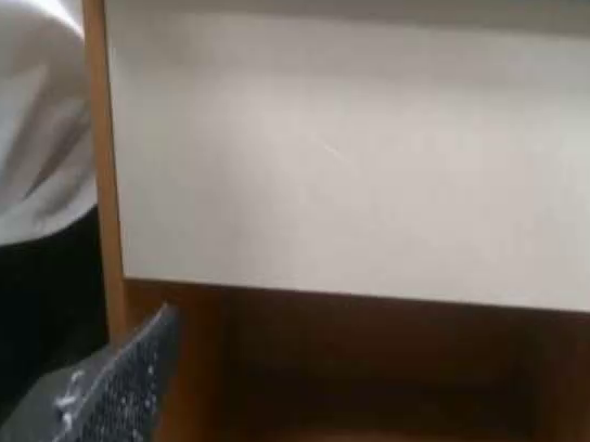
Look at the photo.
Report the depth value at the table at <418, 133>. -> 32.0cm
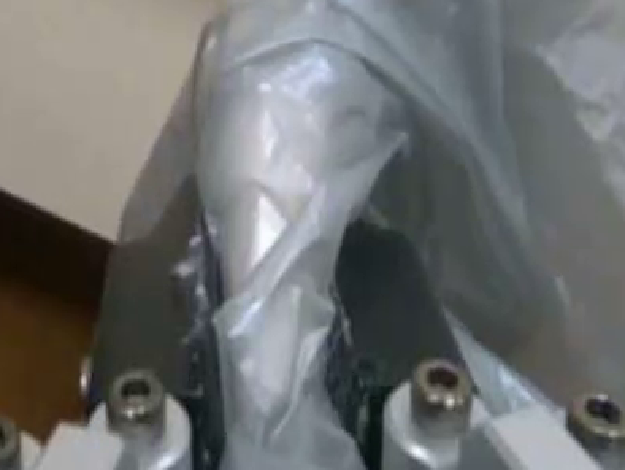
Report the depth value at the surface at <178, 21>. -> 31.7cm
